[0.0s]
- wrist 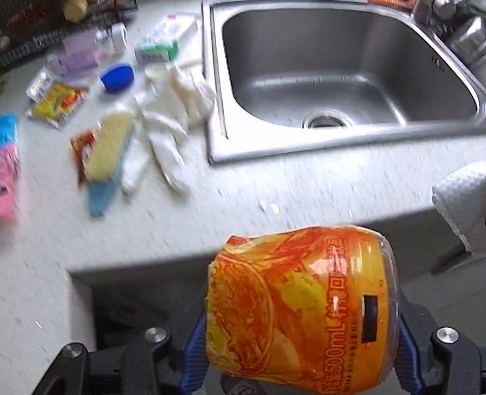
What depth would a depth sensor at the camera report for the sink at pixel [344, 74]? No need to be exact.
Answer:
about 62 cm
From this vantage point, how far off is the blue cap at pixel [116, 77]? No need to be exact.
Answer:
about 34 cm
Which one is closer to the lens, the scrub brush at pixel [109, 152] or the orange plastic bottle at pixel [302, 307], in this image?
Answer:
the orange plastic bottle
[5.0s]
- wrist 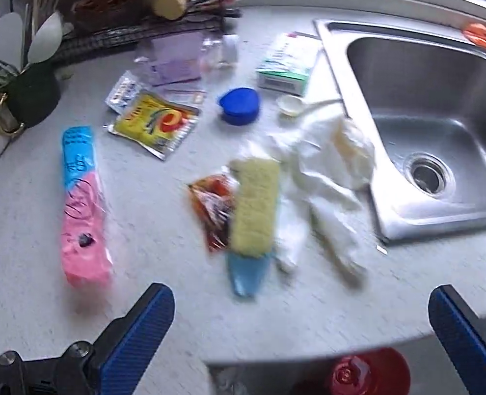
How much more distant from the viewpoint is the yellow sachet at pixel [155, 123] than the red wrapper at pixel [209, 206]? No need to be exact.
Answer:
about 7 cm
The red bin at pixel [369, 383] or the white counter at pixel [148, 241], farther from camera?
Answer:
the red bin
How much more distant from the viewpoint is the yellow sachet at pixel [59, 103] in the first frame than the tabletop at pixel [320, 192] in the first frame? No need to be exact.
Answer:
about 8 cm
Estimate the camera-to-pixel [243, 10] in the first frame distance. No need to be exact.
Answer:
about 48 cm
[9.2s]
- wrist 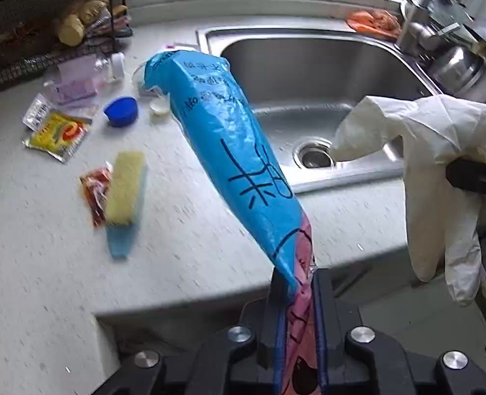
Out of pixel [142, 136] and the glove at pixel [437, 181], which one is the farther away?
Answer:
pixel [142, 136]
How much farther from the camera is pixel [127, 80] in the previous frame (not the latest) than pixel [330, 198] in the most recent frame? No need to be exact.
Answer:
5 cm
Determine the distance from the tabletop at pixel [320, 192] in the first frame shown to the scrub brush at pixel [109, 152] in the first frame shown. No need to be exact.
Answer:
about 21 cm
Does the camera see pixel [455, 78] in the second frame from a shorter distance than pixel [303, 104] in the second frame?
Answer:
no
